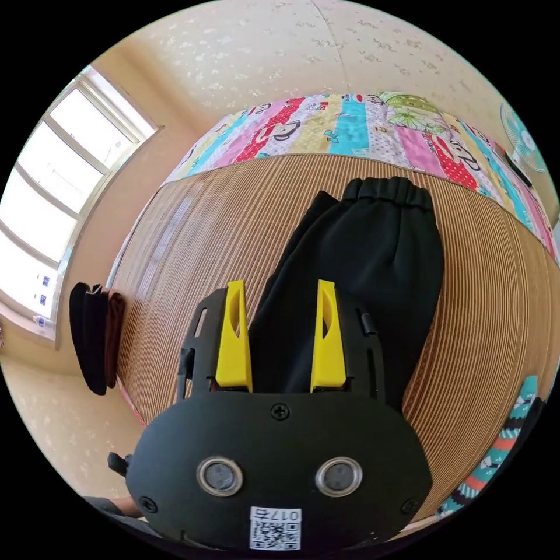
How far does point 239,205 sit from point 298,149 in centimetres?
22.7

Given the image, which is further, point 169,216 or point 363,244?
point 169,216

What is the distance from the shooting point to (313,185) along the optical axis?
28.6 cm

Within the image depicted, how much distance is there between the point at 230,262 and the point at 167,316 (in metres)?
0.205

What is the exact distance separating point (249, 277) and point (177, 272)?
8.44 inches

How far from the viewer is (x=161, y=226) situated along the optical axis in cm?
45.9

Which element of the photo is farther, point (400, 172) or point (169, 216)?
point (169, 216)

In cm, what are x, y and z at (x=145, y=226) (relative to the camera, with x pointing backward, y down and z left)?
(-52.8, -25.4, 57.2)

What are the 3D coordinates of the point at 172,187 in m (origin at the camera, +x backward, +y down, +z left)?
(-0.542, -0.424, 0.463)

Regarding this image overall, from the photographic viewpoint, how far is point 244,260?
0.286 metres

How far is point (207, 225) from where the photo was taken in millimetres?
358

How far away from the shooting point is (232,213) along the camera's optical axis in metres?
0.337

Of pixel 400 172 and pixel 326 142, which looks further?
pixel 326 142

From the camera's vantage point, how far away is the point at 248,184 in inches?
13.92

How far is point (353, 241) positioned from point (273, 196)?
7.96 inches

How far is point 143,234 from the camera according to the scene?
0.511m

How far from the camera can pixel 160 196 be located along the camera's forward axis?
22.53 inches
